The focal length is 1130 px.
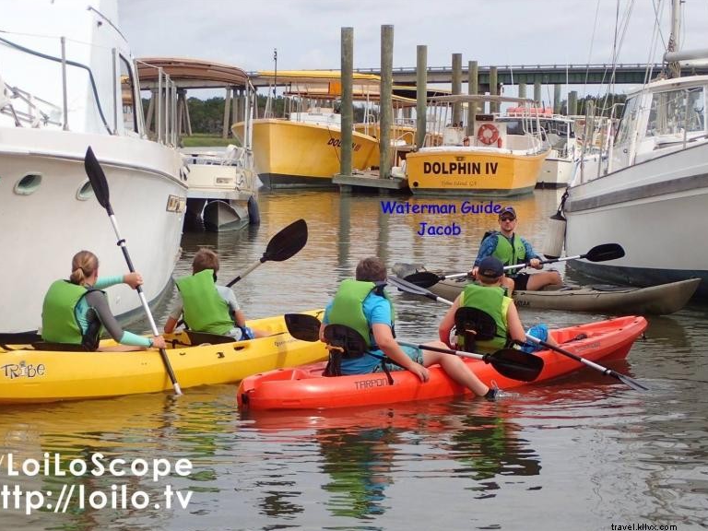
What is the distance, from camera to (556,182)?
146ft

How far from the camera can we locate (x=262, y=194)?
3657cm

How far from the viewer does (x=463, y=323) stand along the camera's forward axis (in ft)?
31.0

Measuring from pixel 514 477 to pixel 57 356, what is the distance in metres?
3.64

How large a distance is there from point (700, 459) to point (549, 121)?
132 ft

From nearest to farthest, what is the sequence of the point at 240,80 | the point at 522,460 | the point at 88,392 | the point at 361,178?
the point at 522,460
the point at 88,392
the point at 240,80
the point at 361,178

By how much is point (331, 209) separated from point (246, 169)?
243 inches

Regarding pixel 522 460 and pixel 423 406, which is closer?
pixel 522 460

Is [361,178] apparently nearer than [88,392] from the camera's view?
No

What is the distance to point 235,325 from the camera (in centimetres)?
996

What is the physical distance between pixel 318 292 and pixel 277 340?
15.4 ft

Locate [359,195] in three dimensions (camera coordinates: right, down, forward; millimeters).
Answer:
(163, -2242, 36249)

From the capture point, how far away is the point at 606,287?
1424cm

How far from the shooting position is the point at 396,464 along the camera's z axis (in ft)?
23.3

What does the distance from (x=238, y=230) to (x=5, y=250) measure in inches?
565

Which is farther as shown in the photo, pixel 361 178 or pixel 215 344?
pixel 361 178

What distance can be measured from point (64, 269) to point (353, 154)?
31.1 m

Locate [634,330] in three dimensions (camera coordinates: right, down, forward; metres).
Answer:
(2.69, 0.62, 10.78)

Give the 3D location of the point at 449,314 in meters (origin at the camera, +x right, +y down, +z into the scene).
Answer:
(0.81, 0.42, 9.51)

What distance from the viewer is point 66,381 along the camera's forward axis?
845cm

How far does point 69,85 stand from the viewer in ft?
35.8

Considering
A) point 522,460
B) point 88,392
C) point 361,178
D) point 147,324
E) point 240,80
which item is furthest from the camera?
point 361,178

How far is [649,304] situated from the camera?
1283 centimetres
